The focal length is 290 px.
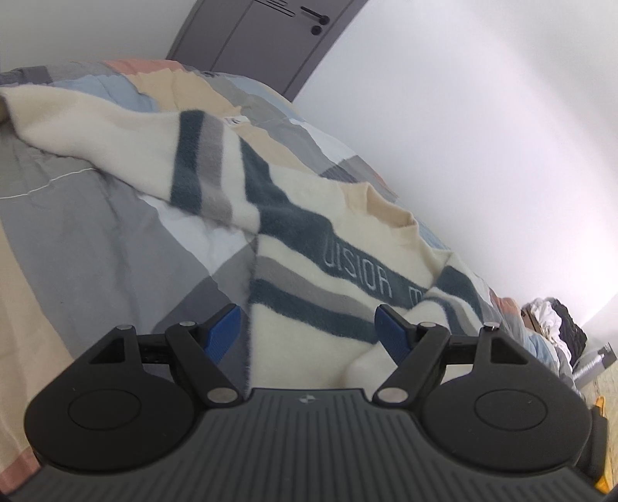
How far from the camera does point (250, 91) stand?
76.2 centimetres

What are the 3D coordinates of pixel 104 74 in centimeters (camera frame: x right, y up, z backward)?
(-38.5, 31.9, -38.5)

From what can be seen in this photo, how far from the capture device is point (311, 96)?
1298 mm

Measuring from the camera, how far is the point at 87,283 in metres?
0.175

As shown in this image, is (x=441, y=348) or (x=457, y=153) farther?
(x=457, y=153)

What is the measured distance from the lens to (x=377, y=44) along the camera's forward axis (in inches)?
42.51

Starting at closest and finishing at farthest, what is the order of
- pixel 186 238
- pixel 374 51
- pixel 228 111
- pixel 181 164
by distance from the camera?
1. pixel 186 238
2. pixel 181 164
3. pixel 228 111
4. pixel 374 51

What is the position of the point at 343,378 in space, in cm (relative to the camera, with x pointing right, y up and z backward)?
(3.3, -12.5, -25.1)

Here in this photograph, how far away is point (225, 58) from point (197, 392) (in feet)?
5.743

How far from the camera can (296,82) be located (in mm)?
1295

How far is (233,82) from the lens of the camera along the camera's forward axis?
749 mm

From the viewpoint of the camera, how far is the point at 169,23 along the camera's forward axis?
4.127 feet

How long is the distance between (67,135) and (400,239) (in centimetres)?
58.0

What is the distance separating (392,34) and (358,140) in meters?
0.549

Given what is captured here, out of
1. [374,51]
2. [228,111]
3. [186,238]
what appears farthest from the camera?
[374,51]

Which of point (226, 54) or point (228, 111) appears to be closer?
point (228, 111)

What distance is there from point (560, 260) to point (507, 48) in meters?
1.031

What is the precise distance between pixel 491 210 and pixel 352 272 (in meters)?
1.113

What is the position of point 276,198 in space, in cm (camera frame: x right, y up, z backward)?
(-4.1, 6.0, -38.3)

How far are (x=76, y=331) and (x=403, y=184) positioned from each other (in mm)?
1327

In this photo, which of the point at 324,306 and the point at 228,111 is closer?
the point at 324,306

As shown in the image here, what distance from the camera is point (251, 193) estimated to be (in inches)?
13.70

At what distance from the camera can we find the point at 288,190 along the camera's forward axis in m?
0.439
